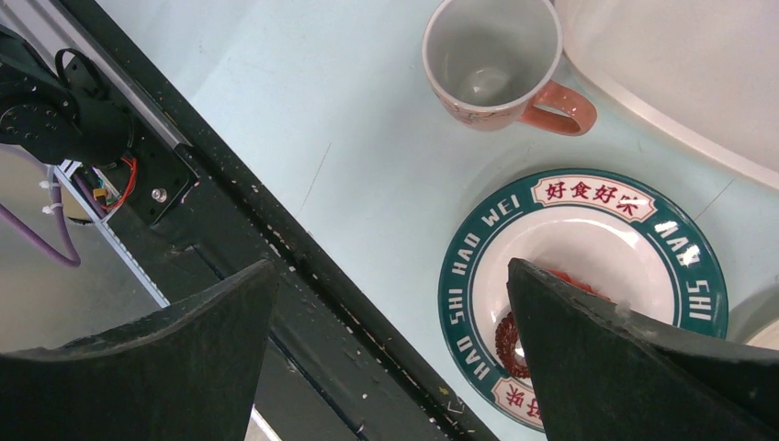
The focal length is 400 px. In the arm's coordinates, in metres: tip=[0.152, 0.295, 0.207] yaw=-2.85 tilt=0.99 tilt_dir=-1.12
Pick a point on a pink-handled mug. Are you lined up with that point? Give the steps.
Pink-handled mug: at (491, 55)
Spot straight below the gripper: (443, 260)
Offset right in the image ≈ 0.041 m
Offset up in the image ≈ 0.156 m
Image right, in the arm's axes = (cos(yaw), sin(yaw)) = (cos(-2.85), sin(-2.85)) = (-0.958, -0.287)
Image up, in the arm's axes = (-sin(yaw), cos(yaw)) = (0.287, -0.958)
Move = offset right × image right + offset up × image up = 0.041 × (-0.958, -0.287) + 0.156 × (0.287, -0.958) = (0.005, -0.161) m
Goal = tip + move = (0.152, 0.295) + (0.005, -0.161) = (0.157, 0.134) m
Distance to move = √(0.005² + (-0.161)²) = 0.161 m
Lined up (within 0.02 m)? 0.161 ≥ 0.02, so no
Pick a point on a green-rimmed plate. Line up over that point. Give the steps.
Green-rimmed plate: at (459, 276)
Spot straight below the gripper: (443, 260)
Offset right in the image ≈ 0.012 m
Offset up in the image ≈ -0.013 m
Image right, in the arm's axes = (cos(yaw), sin(yaw)) = (cos(-2.85), sin(-2.85)) = (-0.958, -0.287)
Image up, in the arm's axes = (-sin(yaw), cos(yaw)) = (0.287, -0.958)
Move = offset right × image right + offset up × image up = 0.012 × (-0.958, -0.287) + (-0.013) × (0.287, -0.958) = (-0.015, 0.009) m
Goal = tip + move = (0.152, 0.295) + (-0.015, 0.009) = (0.137, 0.304) m
Distance to move = √((-0.015)² + 0.009²) = 0.017 m
Already lined up (within 0.02 m)? 0.017 < 0.02, so yes
